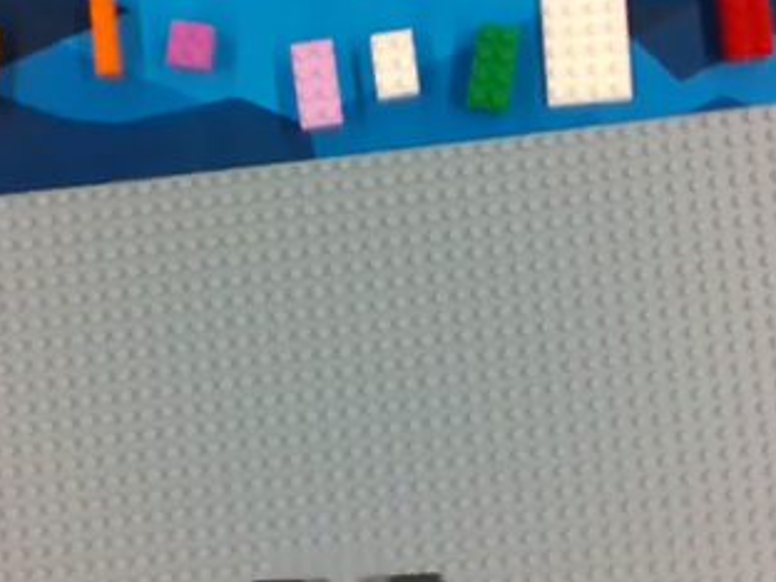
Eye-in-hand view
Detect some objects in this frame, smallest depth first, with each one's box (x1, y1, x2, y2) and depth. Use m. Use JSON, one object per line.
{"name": "green lego brick", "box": [468, 25, 520, 114], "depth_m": 0.363}
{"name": "small white lego brick", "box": [371, 30, 420, 102], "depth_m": 0.363}
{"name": "light pink lego brick", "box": [291, 40, 343, 132], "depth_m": 0.365}
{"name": "light pink lego brick", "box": [167, 20, 216, 72], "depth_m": 0.369}

